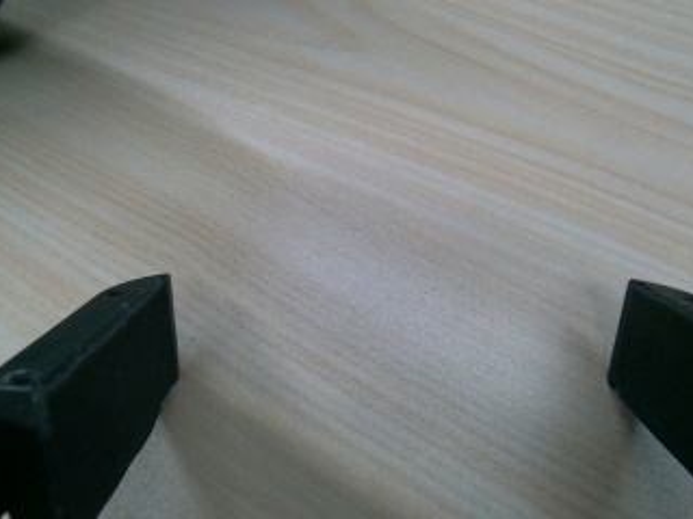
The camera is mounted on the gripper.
Say the depth of the point at (574, 167). Approx. 12.5 centimetres.
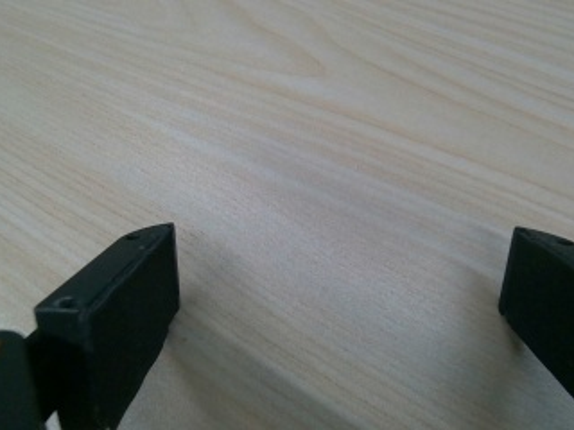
Say the depth of the point at (372, 154). Approx. 12.4 centimetres.
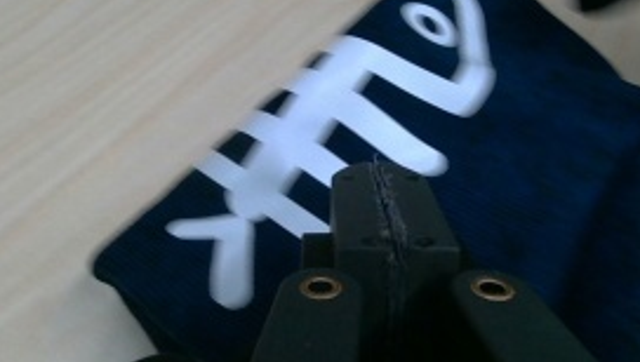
Say the depth of the point at (361, 170). Approx. 11.9 centimetres.
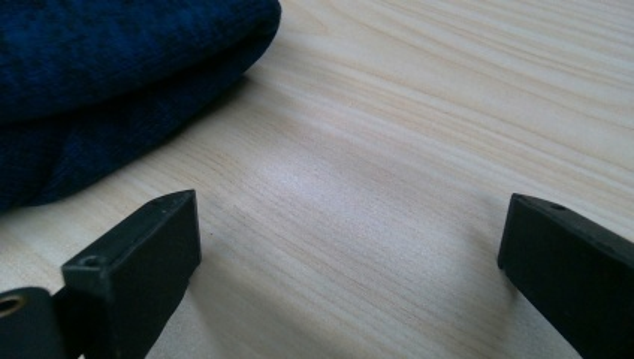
Say the depth of the point at (17, 90). Approx. 9.1 centimetres.
